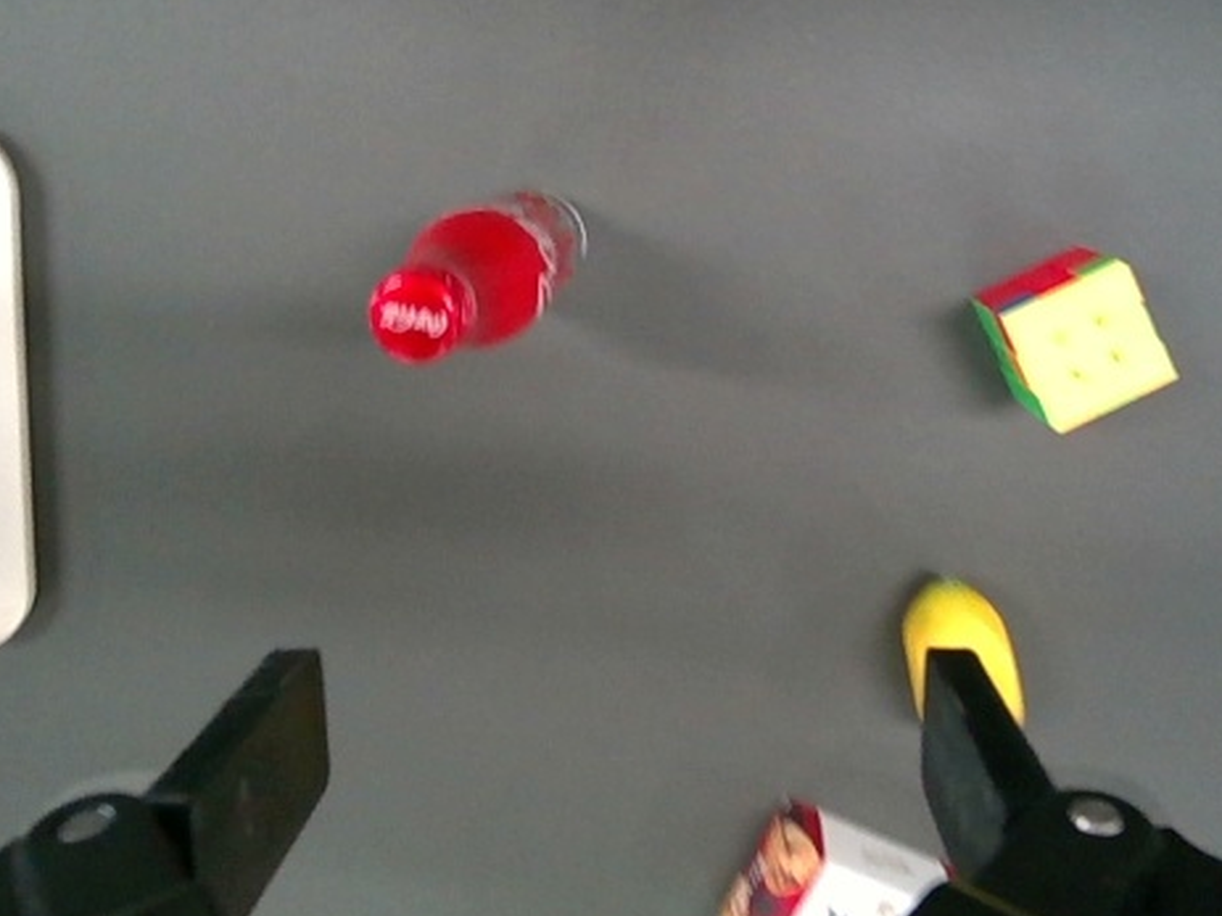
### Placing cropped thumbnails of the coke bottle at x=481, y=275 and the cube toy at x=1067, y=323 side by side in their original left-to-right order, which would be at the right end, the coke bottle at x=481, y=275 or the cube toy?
the cube toy

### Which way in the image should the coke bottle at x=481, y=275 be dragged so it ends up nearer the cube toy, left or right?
right

